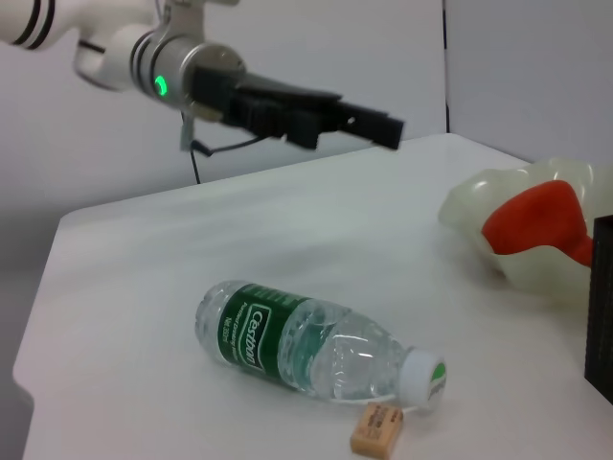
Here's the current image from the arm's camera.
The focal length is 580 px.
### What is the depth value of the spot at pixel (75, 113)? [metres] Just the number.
0.796

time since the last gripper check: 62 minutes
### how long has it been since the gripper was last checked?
it's been 62 minutes.

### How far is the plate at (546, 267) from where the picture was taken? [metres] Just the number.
0.427

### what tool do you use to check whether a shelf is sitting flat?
a spirit level

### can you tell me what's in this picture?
a robot arm with a dark gripper hangs over a white table holding a water bottle lying on its side, a small tan block, a pale wavy-edged bowl with something red in it, and part of a black object.

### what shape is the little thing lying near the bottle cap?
it's a small rectangular block.

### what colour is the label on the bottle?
green with white writing

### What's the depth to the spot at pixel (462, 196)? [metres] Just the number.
0.552

